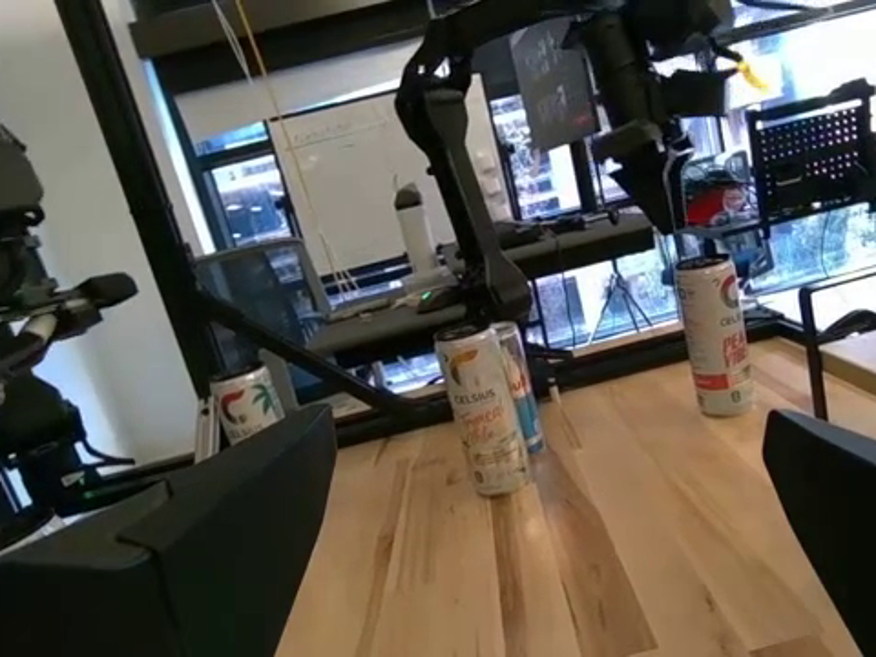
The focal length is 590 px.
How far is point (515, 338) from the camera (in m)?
0.566
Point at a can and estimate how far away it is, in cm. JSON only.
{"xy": [707, 274], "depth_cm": 56.1}
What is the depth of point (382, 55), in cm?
336.5
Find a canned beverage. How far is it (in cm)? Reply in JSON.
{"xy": [471, 367], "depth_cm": 52.0}
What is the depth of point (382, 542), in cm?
52.3
